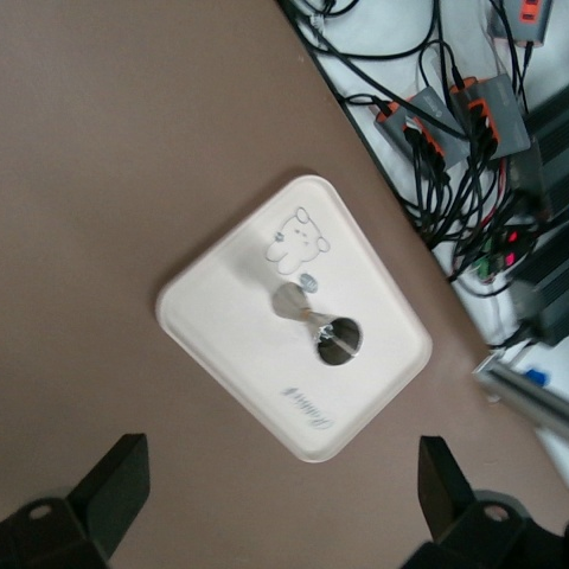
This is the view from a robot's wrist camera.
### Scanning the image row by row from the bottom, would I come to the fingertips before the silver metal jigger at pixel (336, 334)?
yes

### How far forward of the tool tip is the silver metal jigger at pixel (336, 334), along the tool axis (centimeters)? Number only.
23.9

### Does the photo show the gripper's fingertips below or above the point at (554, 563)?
above

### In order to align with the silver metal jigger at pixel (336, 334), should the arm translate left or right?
right

